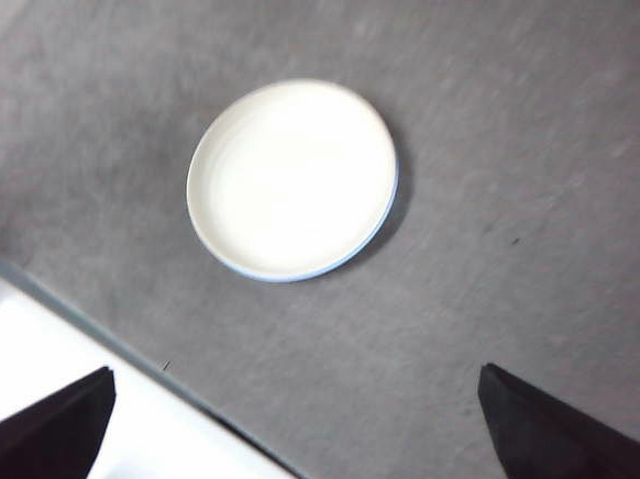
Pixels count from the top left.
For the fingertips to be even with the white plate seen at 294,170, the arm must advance 39.0 cm.
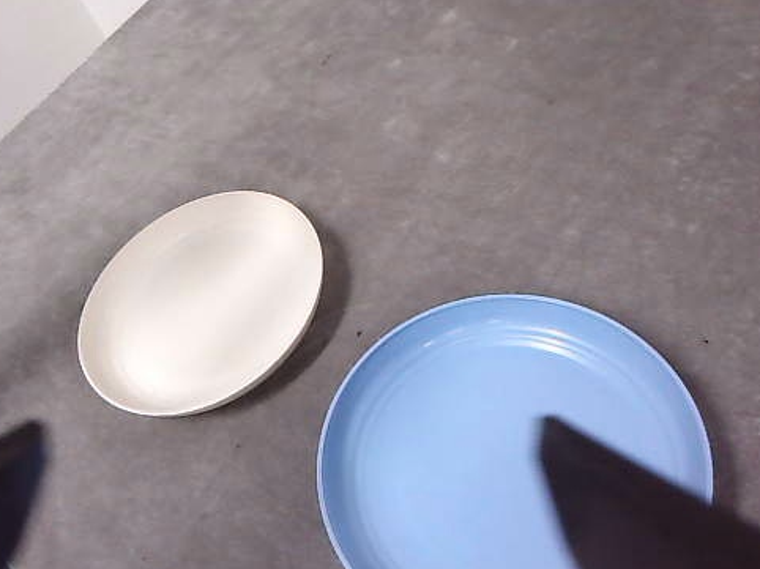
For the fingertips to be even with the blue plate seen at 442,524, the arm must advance 20.1 cm.
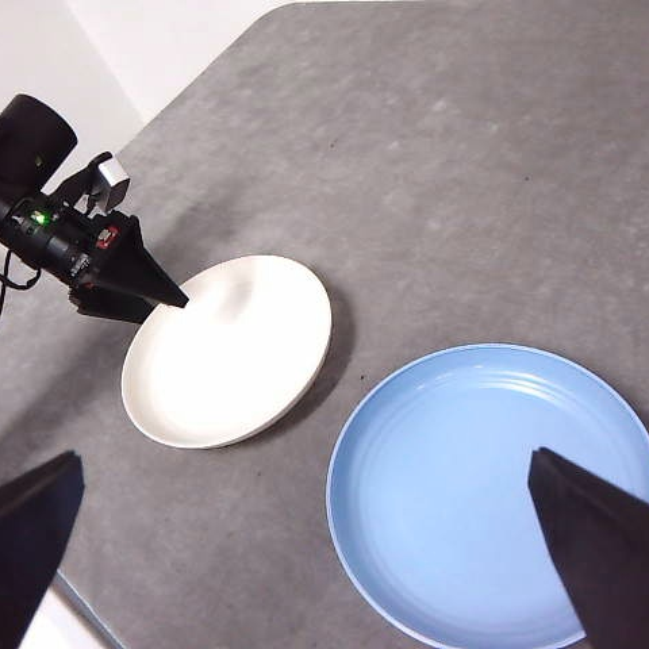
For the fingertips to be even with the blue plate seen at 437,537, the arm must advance 20.2 cm.
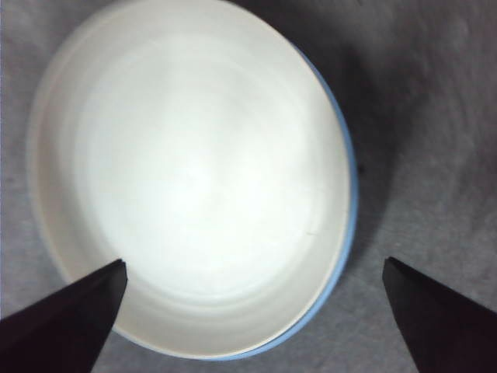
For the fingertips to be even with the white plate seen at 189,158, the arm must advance 10.6 cm.
